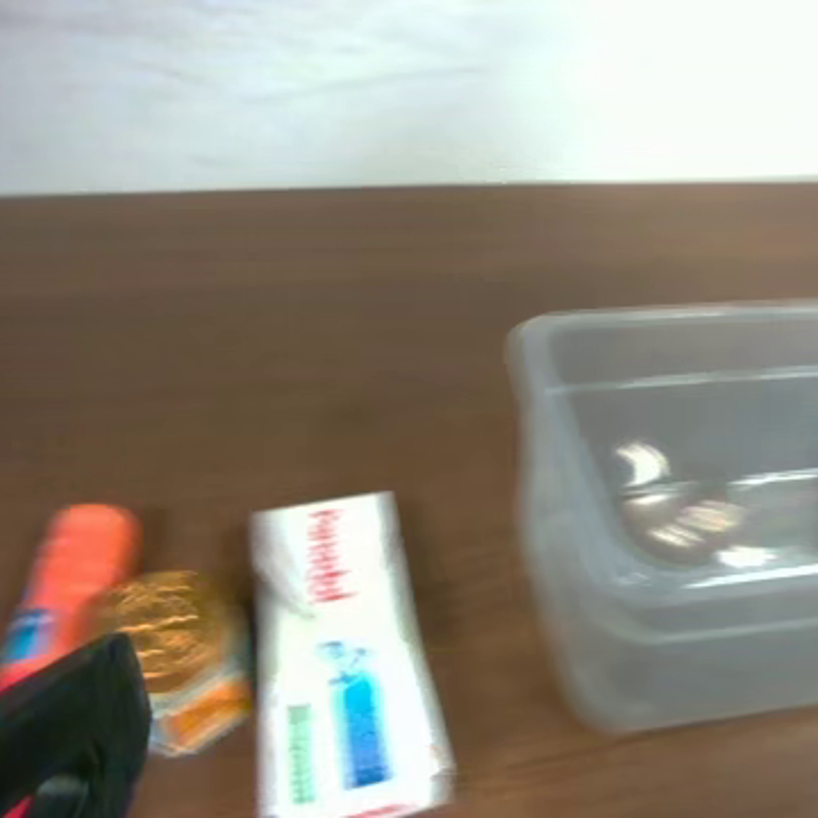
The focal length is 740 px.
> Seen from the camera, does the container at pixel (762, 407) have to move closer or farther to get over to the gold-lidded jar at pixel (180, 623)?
Closer
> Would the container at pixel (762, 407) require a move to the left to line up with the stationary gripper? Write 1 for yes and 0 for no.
1
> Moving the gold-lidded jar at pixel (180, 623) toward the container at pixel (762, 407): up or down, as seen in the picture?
Up
